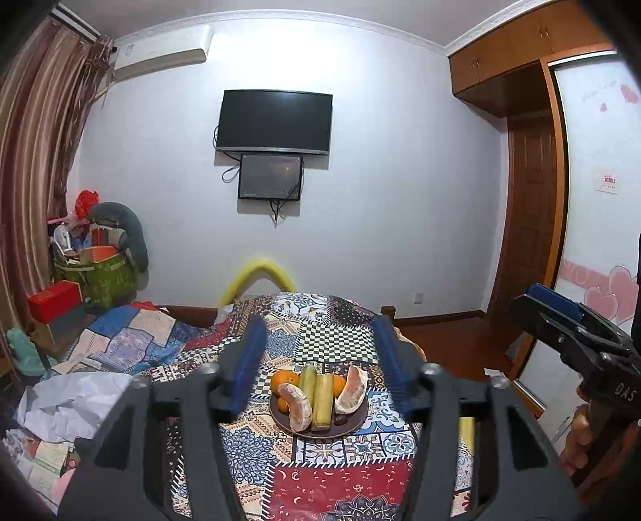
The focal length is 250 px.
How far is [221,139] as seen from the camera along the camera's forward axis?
1.337 metres

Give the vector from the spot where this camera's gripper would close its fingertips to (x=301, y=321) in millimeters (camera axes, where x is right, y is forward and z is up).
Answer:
(-65, 648, -168)

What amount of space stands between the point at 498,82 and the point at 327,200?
1617 millimetres

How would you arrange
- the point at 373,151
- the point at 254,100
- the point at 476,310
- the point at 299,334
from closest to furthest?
the point at 299,334
the point at 254,100
the point at 373,151
the point at 476,310

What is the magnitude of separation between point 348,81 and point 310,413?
187.7cm

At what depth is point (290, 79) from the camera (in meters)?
1.363

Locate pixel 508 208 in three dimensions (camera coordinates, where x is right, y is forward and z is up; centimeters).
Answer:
(174.0, 177.6, 46.6)

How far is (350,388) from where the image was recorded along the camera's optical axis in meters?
0.437

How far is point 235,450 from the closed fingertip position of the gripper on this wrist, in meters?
0.341

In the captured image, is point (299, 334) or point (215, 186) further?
point (215, 186)

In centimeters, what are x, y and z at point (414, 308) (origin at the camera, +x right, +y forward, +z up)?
(79.8, 197.1, -42.9)

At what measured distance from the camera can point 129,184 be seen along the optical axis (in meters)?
1.331

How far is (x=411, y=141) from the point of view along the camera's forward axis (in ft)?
5.258

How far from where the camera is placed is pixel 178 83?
4.007 ft

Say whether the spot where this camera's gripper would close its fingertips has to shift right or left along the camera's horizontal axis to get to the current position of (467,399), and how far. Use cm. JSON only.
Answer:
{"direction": "right", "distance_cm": 4.6}

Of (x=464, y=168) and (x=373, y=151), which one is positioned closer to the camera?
(x=373, y=151)

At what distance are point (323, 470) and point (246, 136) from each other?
1.612m

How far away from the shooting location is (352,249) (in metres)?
1.734

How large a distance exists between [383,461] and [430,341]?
1.682 m

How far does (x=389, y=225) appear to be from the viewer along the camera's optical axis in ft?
5.686

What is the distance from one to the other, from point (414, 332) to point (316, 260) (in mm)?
1011

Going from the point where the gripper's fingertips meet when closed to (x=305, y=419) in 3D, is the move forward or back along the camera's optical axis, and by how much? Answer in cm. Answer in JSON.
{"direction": "forward", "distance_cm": 21.8}

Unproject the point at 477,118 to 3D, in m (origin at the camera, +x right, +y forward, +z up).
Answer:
(1.414, 1.632, 1.271)

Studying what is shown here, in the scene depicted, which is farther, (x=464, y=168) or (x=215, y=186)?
(x=464, y=168)

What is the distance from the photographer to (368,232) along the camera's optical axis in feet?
5.645

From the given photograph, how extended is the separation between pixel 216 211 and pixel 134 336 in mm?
987

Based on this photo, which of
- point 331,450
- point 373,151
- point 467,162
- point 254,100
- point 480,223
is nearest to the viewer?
point 331,450
